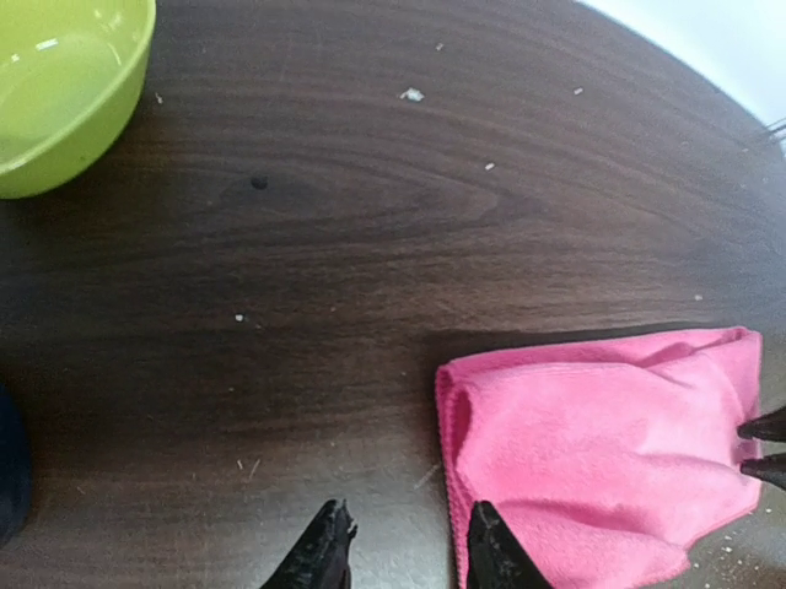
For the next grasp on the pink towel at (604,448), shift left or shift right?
It's right for the pink towel.
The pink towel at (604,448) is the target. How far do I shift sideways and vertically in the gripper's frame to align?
Go 99 mm right and 53 mm down.
